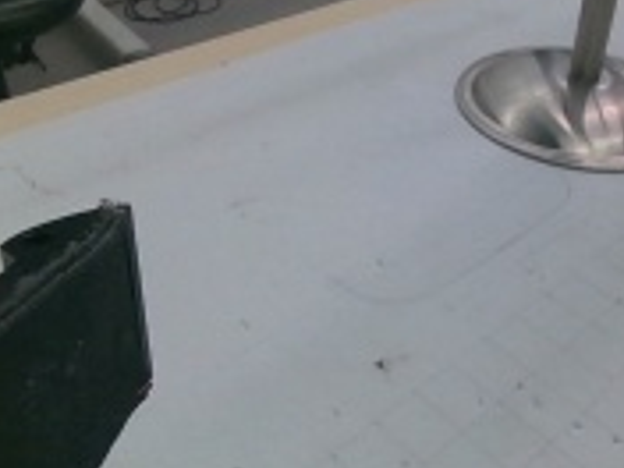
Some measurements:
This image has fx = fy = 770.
Camera distance of point (611, 157)? Use cm. Digits only.
Answer: 39.4
Camera distance of point (565, 299)? Use cm. Digits only.
Answer: 31.7
Camera distance of point (93, 175)? Use cm. Digits only.
Answer: 39.5
Camera distance of point (512, 196)? Use cm. Digits only.
Answer: 37.4
Camera distance of point (47, 338)? Use cm. Digits only.
Answer: 7.4
